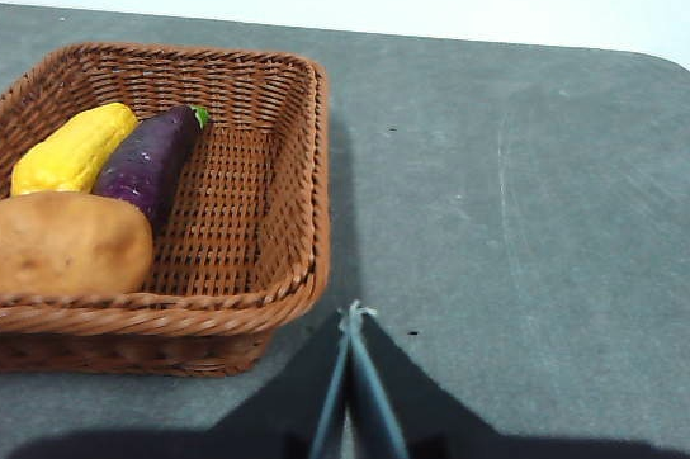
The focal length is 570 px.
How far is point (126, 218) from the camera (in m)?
0.241
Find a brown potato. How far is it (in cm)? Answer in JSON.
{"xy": [43, 245], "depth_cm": 21.9}
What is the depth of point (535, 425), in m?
0.251
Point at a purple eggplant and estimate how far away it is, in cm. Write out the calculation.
Position in the image: (150, 159)
Opposite edges: (122, 142), (179, 175)
Size in pixels = √((179 − 122)² + (175 − 142)²) = 66 px
Physical size ≈ 3.6 cm
Distance = focal length × physical size ÷ size in pixels = 570 × 3.6 ÷ 66 = 31.1 cm
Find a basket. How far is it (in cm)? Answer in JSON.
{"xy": [264, 126], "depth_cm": 43.5}
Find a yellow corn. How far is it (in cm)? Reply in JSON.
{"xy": [71, 150], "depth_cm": 30.3}
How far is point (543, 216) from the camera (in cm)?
39.2
